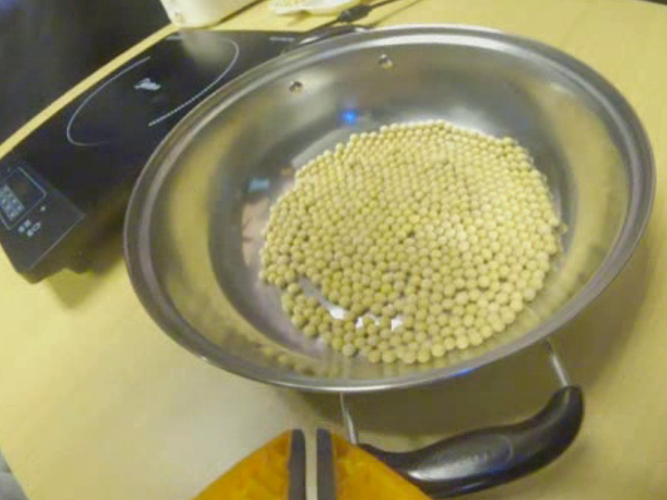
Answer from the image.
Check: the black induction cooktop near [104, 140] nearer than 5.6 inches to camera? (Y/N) N
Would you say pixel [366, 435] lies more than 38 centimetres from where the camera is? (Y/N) N
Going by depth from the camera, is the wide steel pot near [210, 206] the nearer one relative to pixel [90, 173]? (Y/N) Y
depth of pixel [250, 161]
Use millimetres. Maybe 286 millimetres.
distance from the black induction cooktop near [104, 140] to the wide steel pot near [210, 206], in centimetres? approx 15.5 centimetres
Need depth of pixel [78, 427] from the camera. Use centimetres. Somewhere near 22.5 centimetres.
